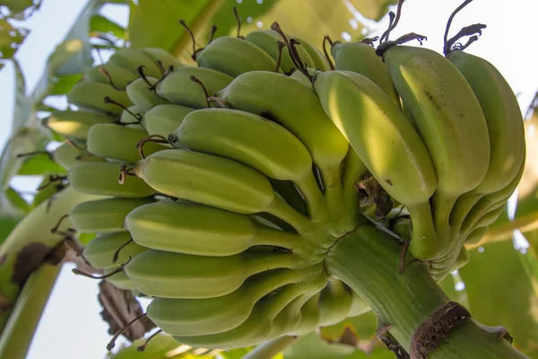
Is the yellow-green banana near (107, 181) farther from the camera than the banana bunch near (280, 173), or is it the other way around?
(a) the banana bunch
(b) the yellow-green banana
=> b
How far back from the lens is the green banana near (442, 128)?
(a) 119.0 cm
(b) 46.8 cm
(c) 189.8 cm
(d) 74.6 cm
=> b
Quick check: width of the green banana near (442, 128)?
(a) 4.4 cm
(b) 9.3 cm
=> a
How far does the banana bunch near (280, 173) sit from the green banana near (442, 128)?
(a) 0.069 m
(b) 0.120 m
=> b
